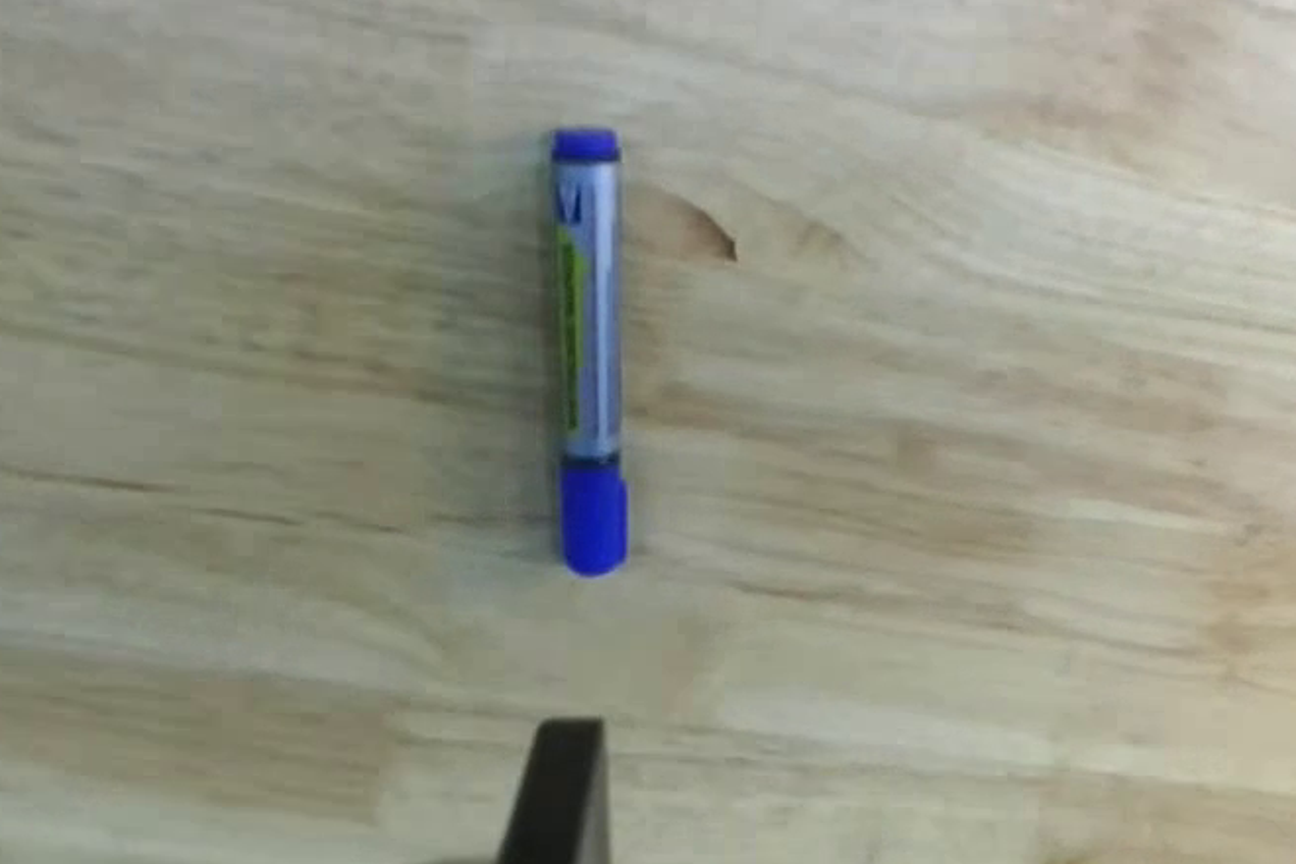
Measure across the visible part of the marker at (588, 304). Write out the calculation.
Real size ≈ 12.8 cm
Edges: (585, 128), (594, 573)
Size in pixels = √((594 − 585)² + (573 − 128)²) = 445 px
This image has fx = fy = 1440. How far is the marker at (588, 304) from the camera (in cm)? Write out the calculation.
Distance = focal length × real size / size in pixels = 1440 × 12.8 / 445 = 41.4 cm
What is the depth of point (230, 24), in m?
0.368
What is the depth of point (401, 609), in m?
0.447
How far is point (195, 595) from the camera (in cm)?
43.2
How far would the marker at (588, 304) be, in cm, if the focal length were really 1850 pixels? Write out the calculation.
Distance = focal length × real size / size in pixels = 1850 × 12.8 / 445 = 53.2 cm
